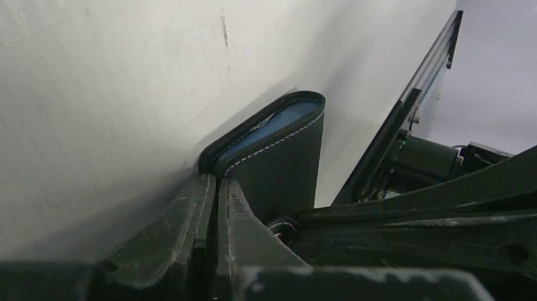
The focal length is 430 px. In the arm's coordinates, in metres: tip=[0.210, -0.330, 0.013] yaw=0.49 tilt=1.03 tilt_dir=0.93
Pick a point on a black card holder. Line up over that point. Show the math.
Black card holder: pixel (269, 153)
Where the gripper would land: (199, 175)
Offset right in the image ≈ 0.021 m
Offset up in the image ≈ 0.003 m
Image right, in the arm's axes = (cos(yaw), sin(yaw)) = (cos(0.49), sin(0.49)) = (0.882, 0.471)
Image up, in the arm's axes = (-sin(yaw), cos(yaw)) = (-0.471, 0.882)
Move = offset right × image right + offset up × image up = 0.021 × (0.882, 0.471) + 0.003 × (-0.471, 0.882) = (0.017, 0.013) m
New position = tip + move = (0.210, -0.330) + (0.017, 0.013) = (0.227, -0.317) m
Distance to move = √(0.017² + 0.013²) = 0.021 m
Lined up before moving (within 0.02 m)? 0.021 ≥ 0.02, so no
